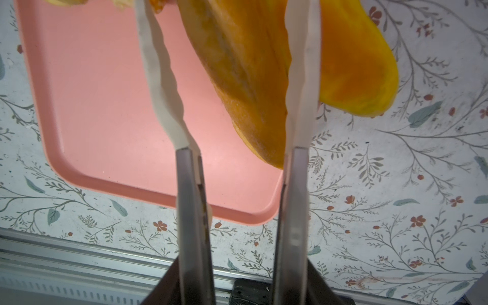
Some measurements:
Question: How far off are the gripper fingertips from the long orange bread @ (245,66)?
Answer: 9.7 centimetres

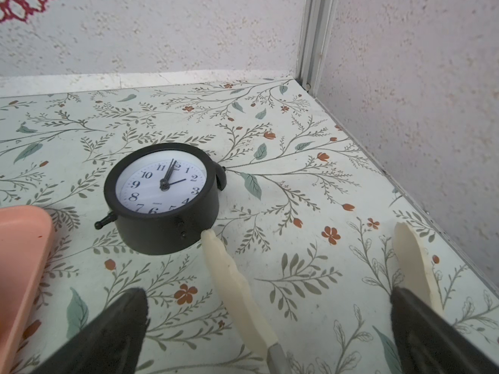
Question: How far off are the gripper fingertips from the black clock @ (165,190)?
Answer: 15.1 centimetres

